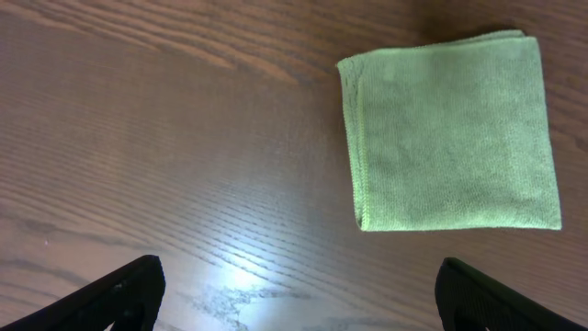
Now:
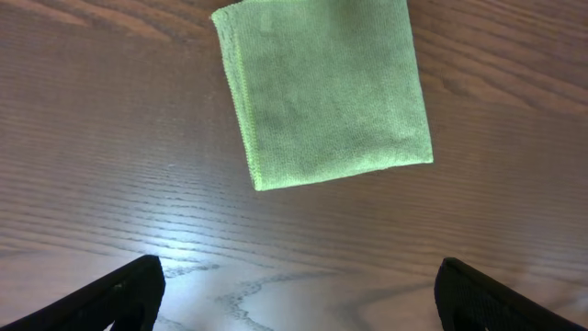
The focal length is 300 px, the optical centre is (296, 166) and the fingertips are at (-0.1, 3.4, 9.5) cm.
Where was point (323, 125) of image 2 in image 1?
[436, 175]
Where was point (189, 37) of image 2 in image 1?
[315, 82]
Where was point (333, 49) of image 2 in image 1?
[453, 100]
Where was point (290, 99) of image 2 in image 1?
[404, 146]
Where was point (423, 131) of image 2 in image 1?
[550, 193]
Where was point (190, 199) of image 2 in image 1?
[294, 227]
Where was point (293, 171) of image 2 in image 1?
[401, 217]
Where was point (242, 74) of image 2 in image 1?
[360, 118]
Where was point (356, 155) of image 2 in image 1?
[470, 210]
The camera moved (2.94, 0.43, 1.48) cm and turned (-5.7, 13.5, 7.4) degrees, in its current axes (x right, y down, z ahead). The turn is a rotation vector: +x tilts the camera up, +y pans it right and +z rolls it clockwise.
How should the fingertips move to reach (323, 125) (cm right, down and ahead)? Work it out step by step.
Same point in image 1: (436, 175)
Lens distortion: small
Corrected for the turn = (436, 175) rotated by (5.7, -13.5, -7.4) degrees = (356, 133)
Disparity in x = 356 - 323 = 33 px
Pixels from centre = 356 - 296 = 60 px
Depth = (focal length * move right - pixels from centre * move ahead) / disparity = (300 * 2.94 - 60 * 1.48) / 33 = (882 - 88.8) / 33 = 793.2 / 33 = 24.0 cm
Right of the camera = (x - centre x) * depth / focal length = (323 - 296) * 24.0 / 300 = 2.2 cm
Down from the camera = (y - centre y) * depth / focal length = (125 - 166) * 24.0 / 300 = -3.3 cm
From the fingertips = (right, down, depth) - fingertips = (2.2, -3.3, 24.0) - (-0.1, 3.4, 9.5) = (2.3, -6.7, 14.5) cm
Is that point where the fingertips would close? no
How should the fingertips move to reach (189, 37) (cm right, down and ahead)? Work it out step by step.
Same point in image 1: (315, 82)
Lens distortion: small
Corrected for the turn = (315, 82) rotated by (5.7, -13.5, -7.4) degrees = (230, 50)
Disparity in x = 230 - 189 = 41 px
Pixels from centre = 230 - 296 = -66 px
Depth = (focal length * move right - pixels from centre * move ahead) / disparity = (300 * 2.94 - (-66) * 1.48) / 41 = (882 - (-97.68)) / 41 = 979.68 / 41 = 23.9 cm
Right of the camera = (x - centre x) * depth / focal length = (189 - 296) * 23.9 / 300 = -8.5 cm
Down from the camera = (y - centre y) * depth / focal length = (37 - 166) * 23.9 / 300 = -10.3 cm
From the fingertips = (right, down, depth) - fingertips = (-8.5, -10.3, 23.9) - (-0.1, 3.4, 9.5) = (-8.4, -13.7, 14.4) cm
Is that point where the fingertips would close? no
